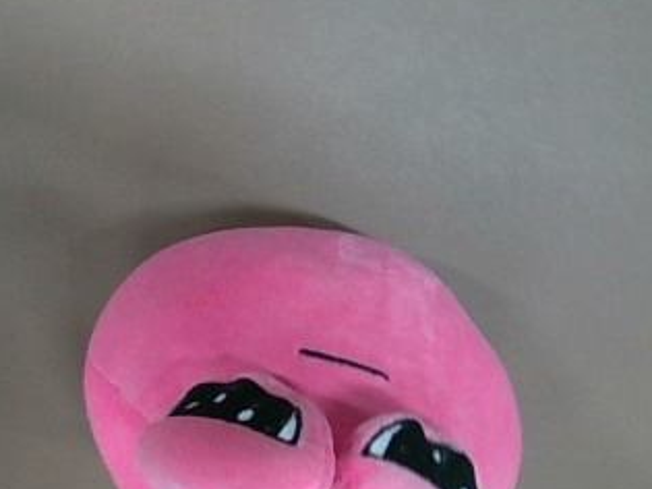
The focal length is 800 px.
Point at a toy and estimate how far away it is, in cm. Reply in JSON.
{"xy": [297, 417], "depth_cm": 24.7}
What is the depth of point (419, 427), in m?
0.26
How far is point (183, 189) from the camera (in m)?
0.39
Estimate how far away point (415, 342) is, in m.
0.30
